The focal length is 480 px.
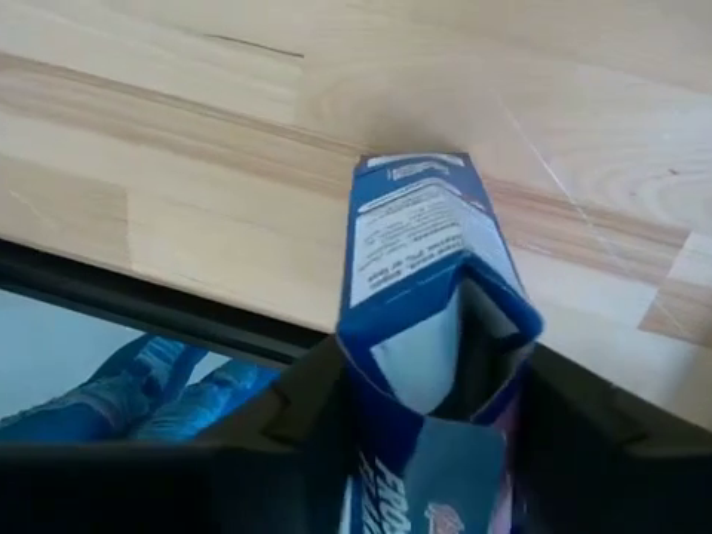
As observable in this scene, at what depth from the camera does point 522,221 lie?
0.614 ft

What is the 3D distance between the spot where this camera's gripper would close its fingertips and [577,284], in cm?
11.4

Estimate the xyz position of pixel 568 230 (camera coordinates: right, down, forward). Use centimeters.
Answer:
(8.4, -1.4, 18.4)

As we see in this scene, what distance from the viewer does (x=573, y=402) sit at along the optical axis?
0.07 metres

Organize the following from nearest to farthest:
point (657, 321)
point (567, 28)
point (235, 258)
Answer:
point (567, 28), point (657, 321), point (235, 258)

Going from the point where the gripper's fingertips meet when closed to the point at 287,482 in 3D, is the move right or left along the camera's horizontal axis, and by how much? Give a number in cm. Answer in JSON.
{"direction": "left", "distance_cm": 2.5}

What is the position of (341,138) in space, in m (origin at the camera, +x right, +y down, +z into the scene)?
(-0.005, -0.051, 0.190)

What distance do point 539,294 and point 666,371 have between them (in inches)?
2.67

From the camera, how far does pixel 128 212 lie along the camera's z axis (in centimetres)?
23.1

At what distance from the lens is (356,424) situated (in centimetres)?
8.4

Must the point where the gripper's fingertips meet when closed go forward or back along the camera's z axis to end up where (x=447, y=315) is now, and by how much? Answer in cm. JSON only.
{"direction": "back", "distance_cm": 2.5}

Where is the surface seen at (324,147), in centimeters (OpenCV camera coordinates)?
(-1.2, -4.8, 19.3)

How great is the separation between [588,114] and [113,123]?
19.1cm

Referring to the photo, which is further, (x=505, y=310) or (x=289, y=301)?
(x=289, y=301)

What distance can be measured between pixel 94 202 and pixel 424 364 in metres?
0.21

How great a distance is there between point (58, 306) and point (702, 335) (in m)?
0.31

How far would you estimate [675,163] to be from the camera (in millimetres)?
164

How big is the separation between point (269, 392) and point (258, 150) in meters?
0.15

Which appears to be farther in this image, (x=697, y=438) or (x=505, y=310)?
(x=505, y=310)

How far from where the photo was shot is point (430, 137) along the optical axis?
0.18 m

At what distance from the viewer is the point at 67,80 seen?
207 mm

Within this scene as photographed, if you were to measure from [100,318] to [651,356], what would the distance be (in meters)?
0.27

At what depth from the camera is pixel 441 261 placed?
8.7 cm

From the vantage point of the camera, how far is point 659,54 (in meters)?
0.15

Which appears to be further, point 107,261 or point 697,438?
point 107,261

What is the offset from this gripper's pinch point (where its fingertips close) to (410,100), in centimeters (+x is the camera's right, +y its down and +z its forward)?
(0.3, -7.9, 6.8)

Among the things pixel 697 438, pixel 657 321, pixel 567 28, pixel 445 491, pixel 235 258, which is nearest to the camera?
pixel 697 438
